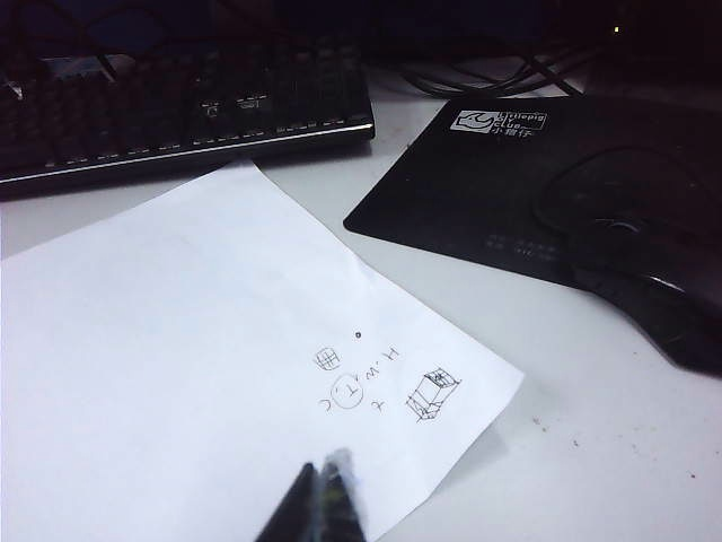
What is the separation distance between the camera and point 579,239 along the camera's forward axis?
28.2 centimetres

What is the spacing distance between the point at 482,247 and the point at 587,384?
0.106 m

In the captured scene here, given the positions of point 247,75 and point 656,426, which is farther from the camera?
point 247,75

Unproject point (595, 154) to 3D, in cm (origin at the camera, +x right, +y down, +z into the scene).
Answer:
(16.6, -8.4, 37.7)

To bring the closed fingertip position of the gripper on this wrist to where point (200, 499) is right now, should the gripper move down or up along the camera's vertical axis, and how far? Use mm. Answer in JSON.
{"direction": "down", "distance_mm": 57}

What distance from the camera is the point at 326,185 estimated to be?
385 millimetres

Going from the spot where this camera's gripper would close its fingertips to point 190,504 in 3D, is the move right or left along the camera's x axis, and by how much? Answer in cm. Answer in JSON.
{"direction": "left", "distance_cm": 6.3}

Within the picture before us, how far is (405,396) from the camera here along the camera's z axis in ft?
0.787

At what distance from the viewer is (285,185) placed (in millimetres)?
390

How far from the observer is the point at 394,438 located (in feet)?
0.736

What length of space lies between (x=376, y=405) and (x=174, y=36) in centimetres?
47.4

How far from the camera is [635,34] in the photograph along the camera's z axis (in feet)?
1.373

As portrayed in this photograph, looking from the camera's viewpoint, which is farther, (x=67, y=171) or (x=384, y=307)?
(x=67, y=171)

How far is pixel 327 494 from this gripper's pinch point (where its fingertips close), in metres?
0.124

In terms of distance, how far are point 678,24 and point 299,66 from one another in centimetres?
30.4

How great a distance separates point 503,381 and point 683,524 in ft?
0.280

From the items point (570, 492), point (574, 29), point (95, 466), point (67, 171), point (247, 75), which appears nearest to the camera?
point (570, 492)

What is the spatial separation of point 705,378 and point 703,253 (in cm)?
6.0

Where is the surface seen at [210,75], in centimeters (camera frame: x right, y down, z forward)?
(-13.4, -16.6, 44.1)

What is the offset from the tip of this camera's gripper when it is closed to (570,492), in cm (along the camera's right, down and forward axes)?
(8.8, 5.0, 10.6)

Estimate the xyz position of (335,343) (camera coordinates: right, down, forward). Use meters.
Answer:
(-0.017, 0.039, 0.267)

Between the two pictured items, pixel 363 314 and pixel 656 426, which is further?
pixel 363 314

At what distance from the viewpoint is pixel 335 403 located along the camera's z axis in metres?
0.240

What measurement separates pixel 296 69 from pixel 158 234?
0.184 metres

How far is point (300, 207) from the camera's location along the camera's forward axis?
0.366 metres

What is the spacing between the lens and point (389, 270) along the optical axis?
0.308m

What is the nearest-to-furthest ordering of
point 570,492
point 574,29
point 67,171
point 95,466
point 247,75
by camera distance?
point 570,492, point 95,466, point 67,171, point 247,75, point 574,29
